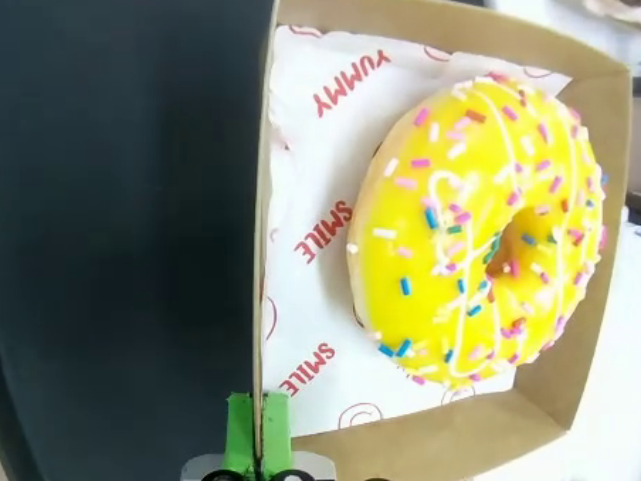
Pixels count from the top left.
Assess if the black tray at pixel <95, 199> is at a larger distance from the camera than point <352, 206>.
Yes.
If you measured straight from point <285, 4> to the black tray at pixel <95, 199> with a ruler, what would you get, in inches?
Approximately 5.1 in.
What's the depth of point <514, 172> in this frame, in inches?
Somewhere near 4.5 in.
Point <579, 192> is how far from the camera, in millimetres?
Depth: 128 mm.
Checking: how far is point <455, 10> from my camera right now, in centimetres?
Maybe 11.5 cm.
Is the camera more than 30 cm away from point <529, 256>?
No.
